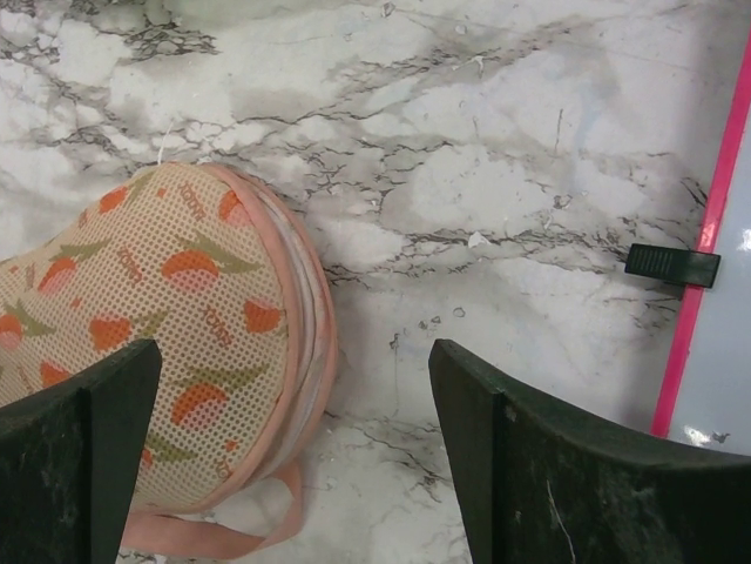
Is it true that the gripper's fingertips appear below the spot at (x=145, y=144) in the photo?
yes

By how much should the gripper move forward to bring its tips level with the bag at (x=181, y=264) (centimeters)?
around 9.3 cm

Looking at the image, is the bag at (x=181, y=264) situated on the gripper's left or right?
left

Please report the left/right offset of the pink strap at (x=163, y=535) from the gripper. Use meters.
left 0.084 m

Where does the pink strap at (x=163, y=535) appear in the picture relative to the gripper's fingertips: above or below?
below

